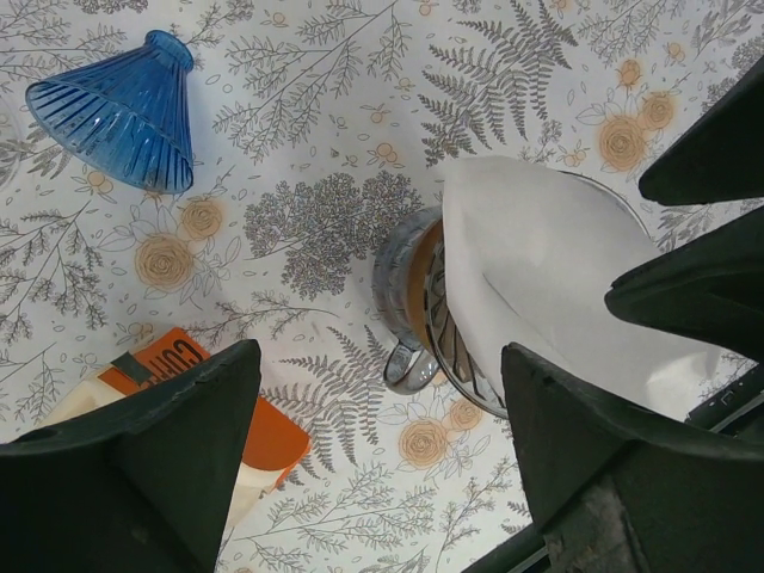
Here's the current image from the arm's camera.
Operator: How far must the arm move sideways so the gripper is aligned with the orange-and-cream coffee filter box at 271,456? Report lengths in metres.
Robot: 0.069 metres left to line up with the orange-and-cream coffee filter box at 271,456.
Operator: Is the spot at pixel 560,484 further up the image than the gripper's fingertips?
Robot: No.
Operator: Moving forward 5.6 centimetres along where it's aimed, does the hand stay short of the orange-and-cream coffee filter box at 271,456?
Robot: no
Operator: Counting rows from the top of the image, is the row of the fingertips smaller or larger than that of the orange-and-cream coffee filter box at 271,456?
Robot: The row number is smaller for the fingertips.
